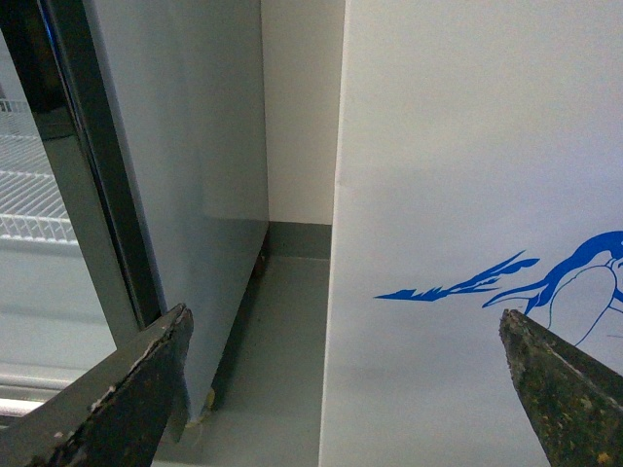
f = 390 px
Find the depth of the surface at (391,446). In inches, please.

About 16.0in.

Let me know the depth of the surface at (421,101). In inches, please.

About 8.9in.

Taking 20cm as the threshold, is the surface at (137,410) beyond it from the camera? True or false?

False.

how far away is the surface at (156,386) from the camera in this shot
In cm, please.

About 8.2cm.

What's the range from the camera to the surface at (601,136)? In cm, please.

About 22.9cm.

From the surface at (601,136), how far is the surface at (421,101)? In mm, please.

About 111mm.

